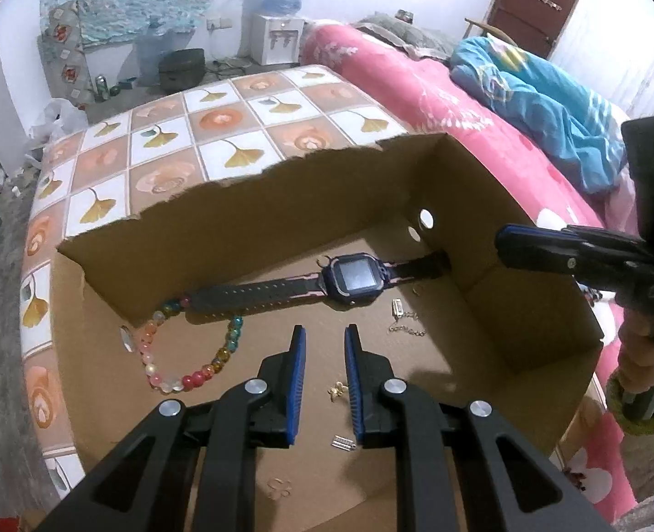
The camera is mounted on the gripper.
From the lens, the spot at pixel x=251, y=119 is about 35.9 centimetres away.
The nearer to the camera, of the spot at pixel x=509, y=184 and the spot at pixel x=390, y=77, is the spot at pixel x=509, y=184.
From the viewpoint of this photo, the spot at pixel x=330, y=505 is 15.2 centimetres away.
